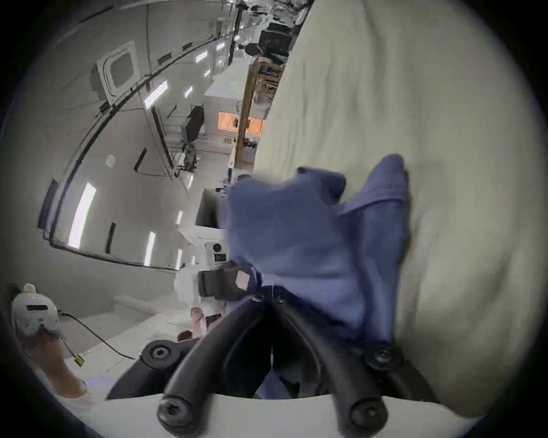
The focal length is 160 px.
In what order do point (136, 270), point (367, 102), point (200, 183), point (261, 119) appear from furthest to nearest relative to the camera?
point (200, 183), point (261, 119), point (136, 270), point (367, 102)

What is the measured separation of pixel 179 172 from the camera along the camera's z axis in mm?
6676

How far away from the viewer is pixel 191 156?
7018mm

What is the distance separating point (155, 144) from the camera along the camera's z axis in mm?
4533

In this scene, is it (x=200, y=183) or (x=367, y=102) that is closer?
(x=367, y=102)

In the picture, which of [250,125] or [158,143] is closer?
[158,143]

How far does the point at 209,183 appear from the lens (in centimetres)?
734.6

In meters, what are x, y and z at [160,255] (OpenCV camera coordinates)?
(-5.166, 1.658, 6.089)

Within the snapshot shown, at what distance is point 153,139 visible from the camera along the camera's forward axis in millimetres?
4390

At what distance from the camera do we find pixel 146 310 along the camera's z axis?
4.362m

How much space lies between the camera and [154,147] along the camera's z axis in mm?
4640

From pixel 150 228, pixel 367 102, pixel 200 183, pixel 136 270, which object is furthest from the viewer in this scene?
pixel 200 183

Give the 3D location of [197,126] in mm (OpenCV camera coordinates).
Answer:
(-3443, -4190, 6001)

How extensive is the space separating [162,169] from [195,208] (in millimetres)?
2356

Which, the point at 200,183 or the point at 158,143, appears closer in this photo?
the point at 158,143

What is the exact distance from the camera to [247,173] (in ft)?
9.370

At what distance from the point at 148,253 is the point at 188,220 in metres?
2.394

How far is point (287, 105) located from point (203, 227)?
703.2 centimetres

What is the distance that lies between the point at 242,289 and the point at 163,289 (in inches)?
305.15

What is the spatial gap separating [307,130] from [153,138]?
6718 mm

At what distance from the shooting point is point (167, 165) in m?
5.585

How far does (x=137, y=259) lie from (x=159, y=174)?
3.615 meters

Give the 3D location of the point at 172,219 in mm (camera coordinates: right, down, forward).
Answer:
(-4855, 38, 6779)
